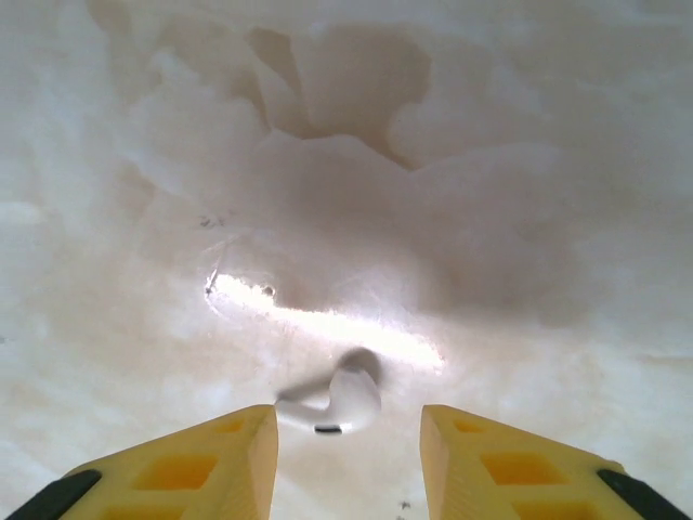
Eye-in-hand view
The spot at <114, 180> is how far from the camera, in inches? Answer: Estimated at 4.2 inches.
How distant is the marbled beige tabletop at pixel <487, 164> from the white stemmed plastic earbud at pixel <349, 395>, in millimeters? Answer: Estimated: 71 millimeters.
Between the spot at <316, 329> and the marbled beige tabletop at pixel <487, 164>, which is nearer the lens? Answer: The marbled beige tabletop at pixel <487, 164> is closest.
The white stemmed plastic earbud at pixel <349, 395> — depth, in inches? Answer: Its depth is about 4.7 inches.
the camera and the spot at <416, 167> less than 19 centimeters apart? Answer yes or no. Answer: yes
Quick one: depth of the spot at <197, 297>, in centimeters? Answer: 11.8 centimeters or so.
